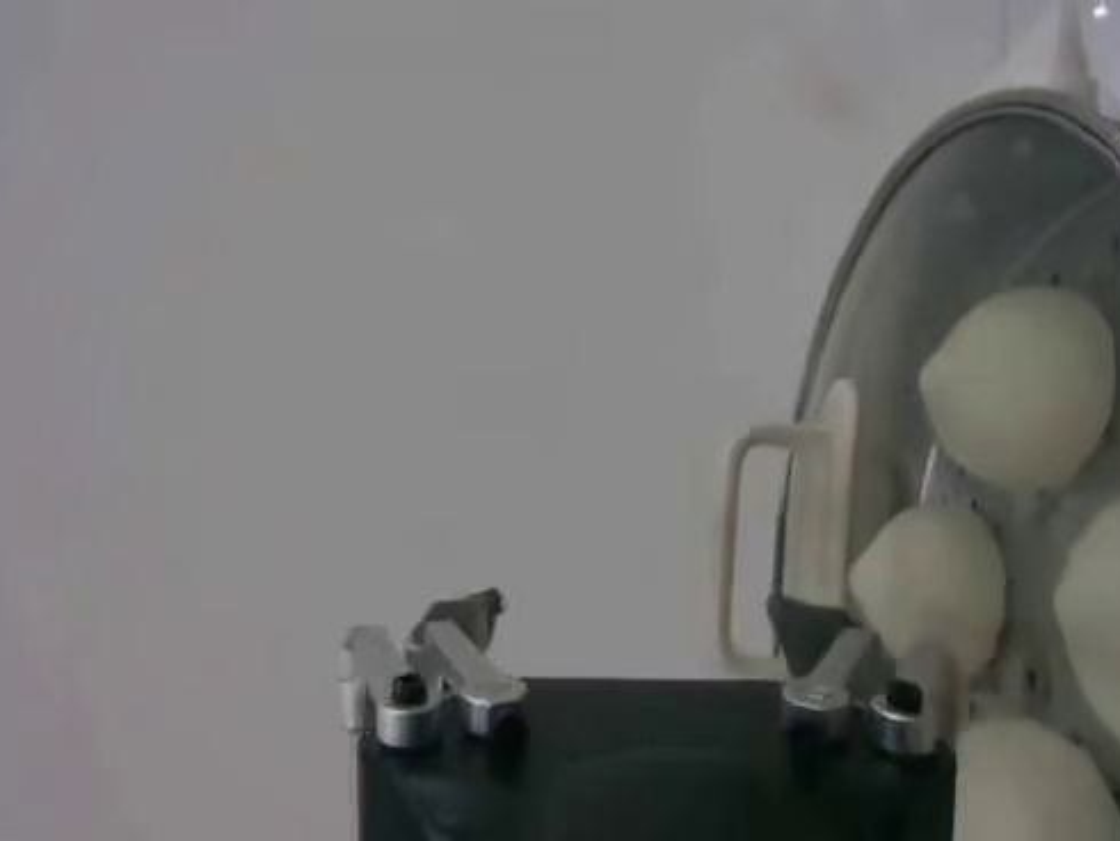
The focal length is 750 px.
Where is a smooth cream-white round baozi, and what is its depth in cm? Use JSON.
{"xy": [1018, 378], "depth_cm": 25.2}
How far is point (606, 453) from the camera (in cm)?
60.3
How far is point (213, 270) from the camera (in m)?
0.607
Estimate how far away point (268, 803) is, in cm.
58.2
